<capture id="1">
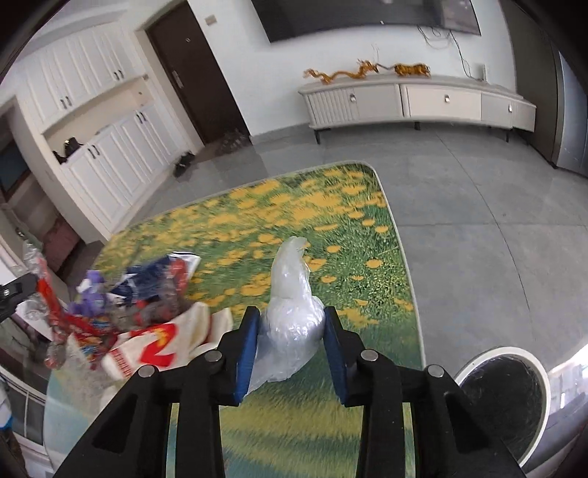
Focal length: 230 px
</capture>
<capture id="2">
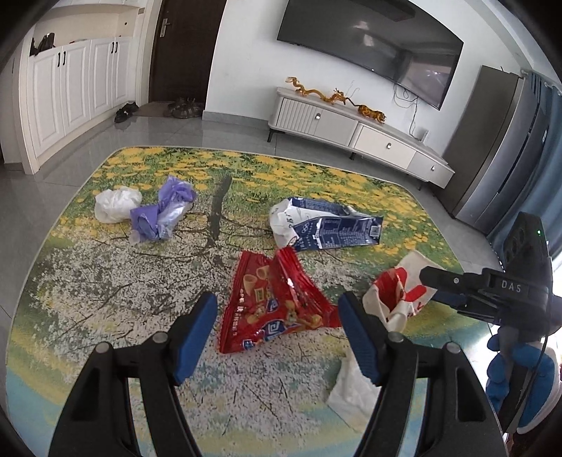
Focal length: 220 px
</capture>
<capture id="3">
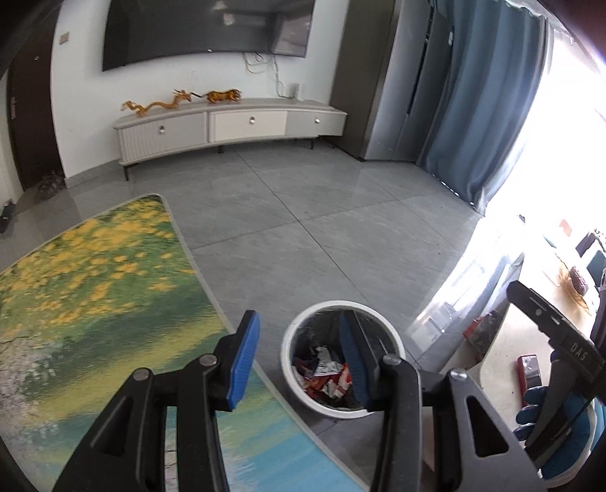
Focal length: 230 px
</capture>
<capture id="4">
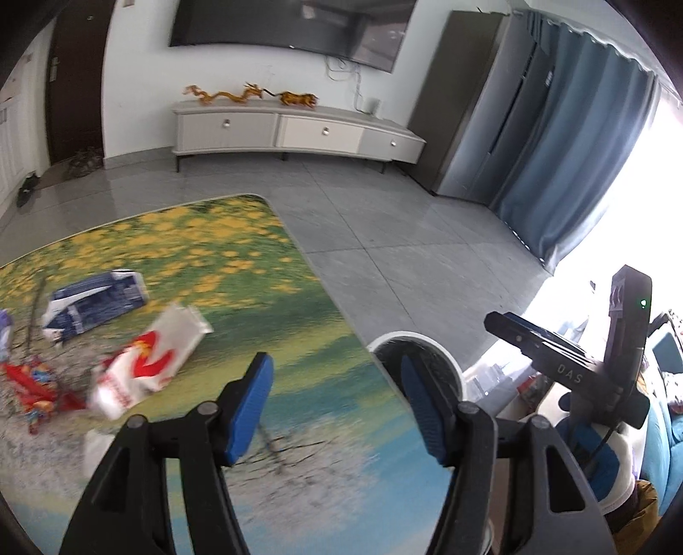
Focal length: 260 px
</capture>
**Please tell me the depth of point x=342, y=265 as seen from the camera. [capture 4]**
Approx. 105.8 centimeters

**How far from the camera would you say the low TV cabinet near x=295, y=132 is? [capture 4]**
Approx. 142.4 centimeters

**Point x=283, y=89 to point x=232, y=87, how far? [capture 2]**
Approx. 44.5 centimeters

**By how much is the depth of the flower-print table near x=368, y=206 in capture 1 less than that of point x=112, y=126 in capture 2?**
114.9 centimeters

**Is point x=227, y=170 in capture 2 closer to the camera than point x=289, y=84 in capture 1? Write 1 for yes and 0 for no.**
1

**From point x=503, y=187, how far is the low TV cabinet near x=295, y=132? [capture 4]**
Approx. 195.2 centimeters

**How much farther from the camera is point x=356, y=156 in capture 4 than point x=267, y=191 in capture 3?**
45.1 centimeters

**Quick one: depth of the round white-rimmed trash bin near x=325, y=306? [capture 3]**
Approx. 46.7 centimeters

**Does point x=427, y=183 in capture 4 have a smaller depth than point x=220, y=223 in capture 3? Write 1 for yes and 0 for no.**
0

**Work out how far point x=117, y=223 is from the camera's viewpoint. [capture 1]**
Approx. 161.8 centimeters

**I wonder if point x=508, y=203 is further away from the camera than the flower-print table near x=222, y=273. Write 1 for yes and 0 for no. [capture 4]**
1

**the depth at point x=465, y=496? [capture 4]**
Approx. 4.1 centimeters

